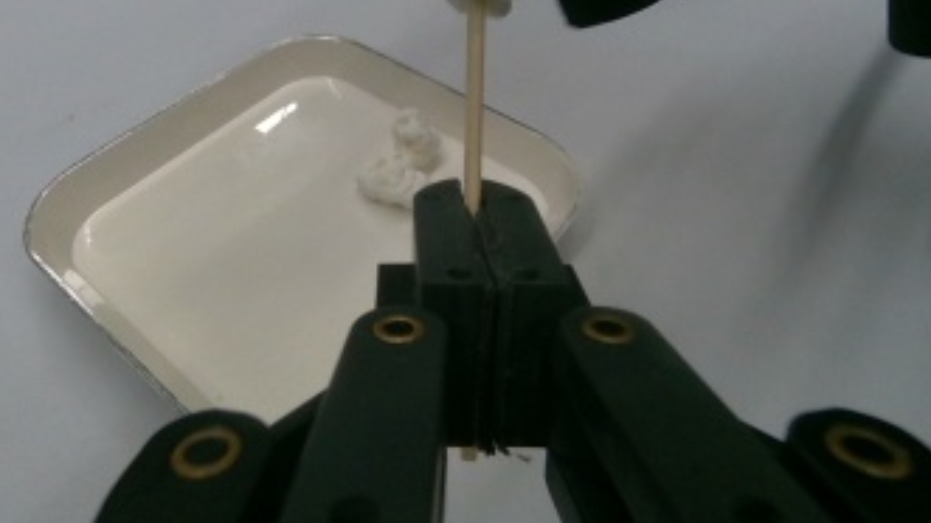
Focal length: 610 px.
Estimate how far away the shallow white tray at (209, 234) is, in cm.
22.6
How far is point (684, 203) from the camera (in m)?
0.23
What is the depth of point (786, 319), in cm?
19.4
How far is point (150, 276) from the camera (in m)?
0.20
